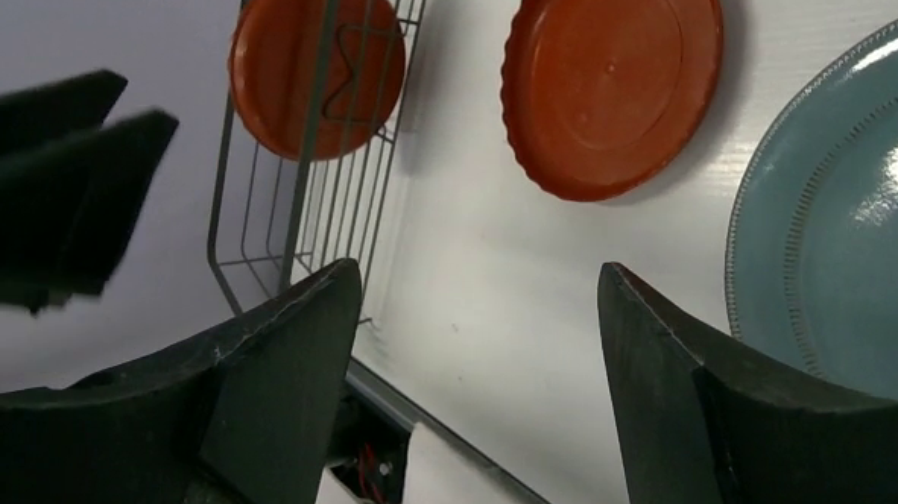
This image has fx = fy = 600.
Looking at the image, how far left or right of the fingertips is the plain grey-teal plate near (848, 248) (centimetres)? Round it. From here, 16 cm to the right.
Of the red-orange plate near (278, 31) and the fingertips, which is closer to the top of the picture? The red-orange plate near (278, 31) is nearer the top of the picture than the fingertips.
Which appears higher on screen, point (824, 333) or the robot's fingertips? The robot's fingertips are higher in the frame.
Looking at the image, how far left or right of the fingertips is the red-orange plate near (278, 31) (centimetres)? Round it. From here, 16 cm to the left.
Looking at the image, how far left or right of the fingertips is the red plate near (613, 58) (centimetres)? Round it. From here, 7 cm to the right.
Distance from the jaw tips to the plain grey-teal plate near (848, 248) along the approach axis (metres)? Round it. Around 0.07 m to go.
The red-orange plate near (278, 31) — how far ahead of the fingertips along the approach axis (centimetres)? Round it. Looks like 30 cm.
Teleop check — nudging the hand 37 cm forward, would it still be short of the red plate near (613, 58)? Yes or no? no
